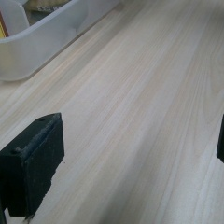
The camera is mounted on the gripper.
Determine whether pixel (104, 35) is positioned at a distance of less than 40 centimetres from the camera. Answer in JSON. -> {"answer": true}
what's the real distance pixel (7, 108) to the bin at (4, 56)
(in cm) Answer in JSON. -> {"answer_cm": 4.3}
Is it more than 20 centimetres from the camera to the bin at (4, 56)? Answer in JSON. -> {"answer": false}
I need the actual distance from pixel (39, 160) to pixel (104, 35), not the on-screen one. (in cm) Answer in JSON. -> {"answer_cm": 19.9}
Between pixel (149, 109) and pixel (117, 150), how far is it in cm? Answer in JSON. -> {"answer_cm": 5.2}
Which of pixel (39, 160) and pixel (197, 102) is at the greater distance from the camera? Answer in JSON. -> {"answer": "pixel (197, 102)"}
